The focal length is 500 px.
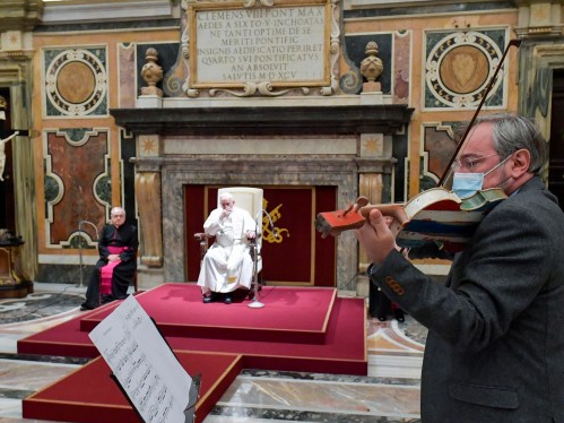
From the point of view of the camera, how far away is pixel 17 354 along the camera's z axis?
14.1 feet

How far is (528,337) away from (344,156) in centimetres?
547

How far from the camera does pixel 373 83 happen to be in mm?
6434

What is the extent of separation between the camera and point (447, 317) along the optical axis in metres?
1.07

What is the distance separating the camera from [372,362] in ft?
13.3

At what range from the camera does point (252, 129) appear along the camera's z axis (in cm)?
673

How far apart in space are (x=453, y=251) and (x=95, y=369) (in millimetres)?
3110

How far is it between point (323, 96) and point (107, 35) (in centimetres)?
317

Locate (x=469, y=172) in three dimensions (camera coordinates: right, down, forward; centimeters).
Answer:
(48, -10, 128)

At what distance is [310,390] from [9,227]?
20.9ft

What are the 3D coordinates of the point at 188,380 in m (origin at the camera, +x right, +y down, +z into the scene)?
(-0.31, 0.56, 1.66)

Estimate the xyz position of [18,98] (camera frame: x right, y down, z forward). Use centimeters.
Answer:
(-379, -161, 750)

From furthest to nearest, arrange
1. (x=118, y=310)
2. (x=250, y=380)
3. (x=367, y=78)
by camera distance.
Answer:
(x=367, y=78) → (x=250, y=380) → (x=118, y=310)

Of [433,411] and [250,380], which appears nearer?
[433,411]

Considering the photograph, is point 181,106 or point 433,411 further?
point 181,106

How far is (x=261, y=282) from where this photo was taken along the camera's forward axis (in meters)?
6.39

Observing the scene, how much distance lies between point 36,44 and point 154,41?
1.76m

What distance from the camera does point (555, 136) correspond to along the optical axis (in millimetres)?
6476

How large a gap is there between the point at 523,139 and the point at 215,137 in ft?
19.3

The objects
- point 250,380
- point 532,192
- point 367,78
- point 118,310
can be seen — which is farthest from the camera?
point 367,78

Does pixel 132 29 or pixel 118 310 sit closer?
pixel 118 310

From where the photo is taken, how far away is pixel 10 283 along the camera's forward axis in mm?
6569

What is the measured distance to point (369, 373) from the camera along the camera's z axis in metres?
3.81
